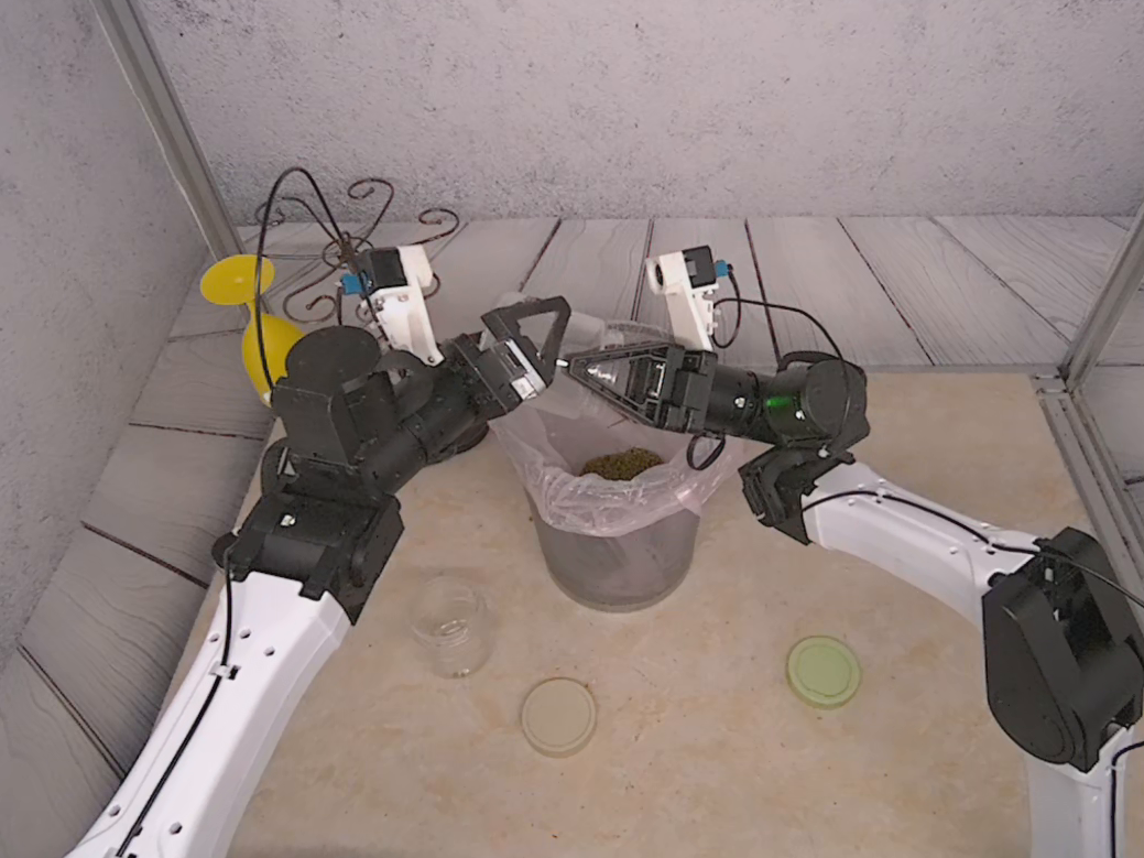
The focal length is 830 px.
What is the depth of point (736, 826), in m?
0.830
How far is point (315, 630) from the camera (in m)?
0.475
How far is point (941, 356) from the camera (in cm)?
126.0
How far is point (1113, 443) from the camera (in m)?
1.197
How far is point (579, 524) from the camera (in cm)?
80.7
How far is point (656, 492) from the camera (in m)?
0.765
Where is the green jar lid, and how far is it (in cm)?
(820, 669), 92.6 cm
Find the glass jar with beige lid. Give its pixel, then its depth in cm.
(455, 637), 86.7 cm
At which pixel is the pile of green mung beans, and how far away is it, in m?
(634, 460), 1.028 m
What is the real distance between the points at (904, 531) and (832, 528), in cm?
6.7
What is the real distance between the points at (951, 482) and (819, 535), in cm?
52.7
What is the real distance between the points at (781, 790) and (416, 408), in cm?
55.9
